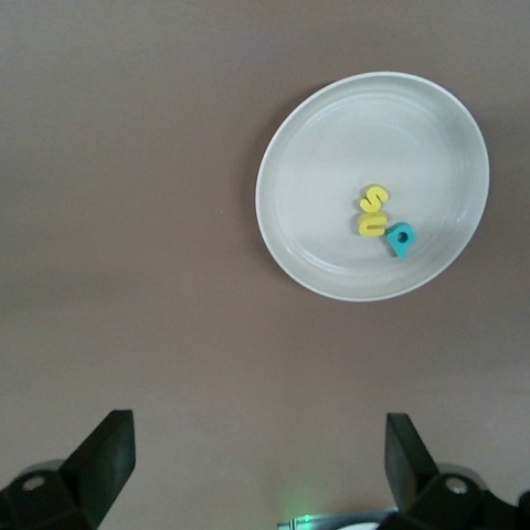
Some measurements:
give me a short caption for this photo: colorful letters on a white plate
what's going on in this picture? a white round plate holding two yellow pieces and a blue one, shaped like letters, sits on a plain brownish surface, with two black gripper fingers at the bottom edge.
I'd like to know the width of the beige plate @ <322, 133>. [centimetres] Don't use digits. Twenty centimetres
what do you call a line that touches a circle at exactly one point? it's called a tangent.
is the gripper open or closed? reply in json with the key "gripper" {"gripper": "open"}
